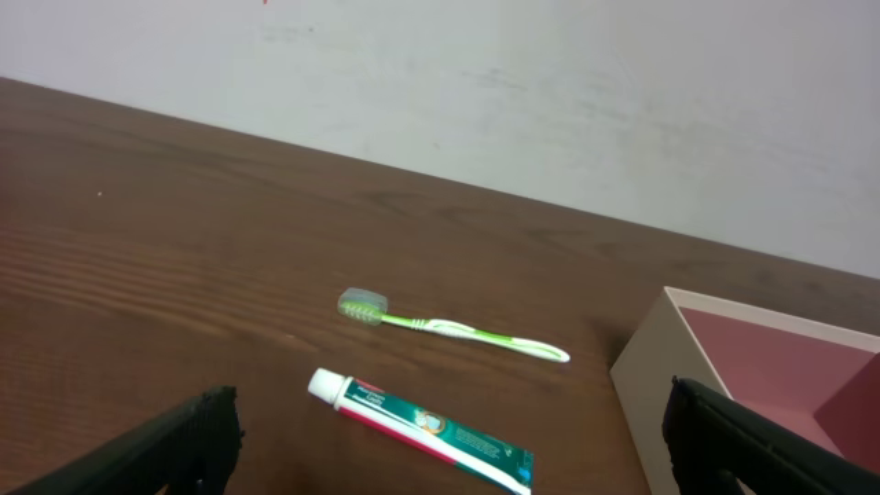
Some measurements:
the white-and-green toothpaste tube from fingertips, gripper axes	left: 1.4 cm, down: 14.0 cm, forward: 11.9 cm
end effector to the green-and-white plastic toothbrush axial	22.2 cm
